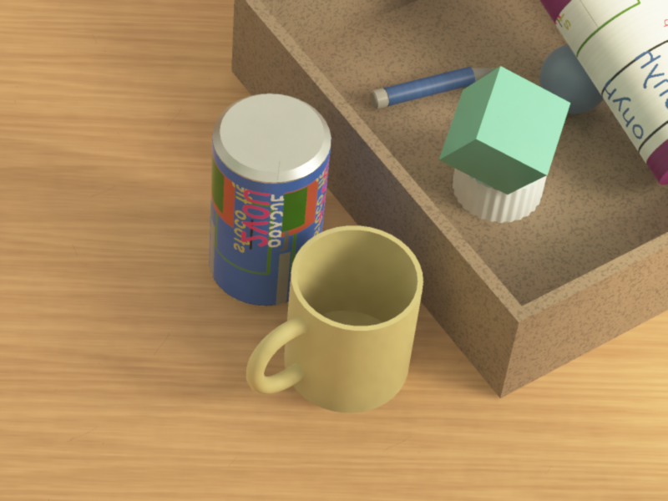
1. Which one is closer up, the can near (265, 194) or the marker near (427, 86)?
can
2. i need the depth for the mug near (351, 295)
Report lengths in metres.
1.117
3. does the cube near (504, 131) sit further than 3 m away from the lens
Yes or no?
No.
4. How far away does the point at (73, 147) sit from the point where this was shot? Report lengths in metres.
1.199
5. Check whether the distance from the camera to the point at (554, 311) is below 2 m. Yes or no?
Yes.
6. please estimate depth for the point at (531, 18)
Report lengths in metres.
1.295
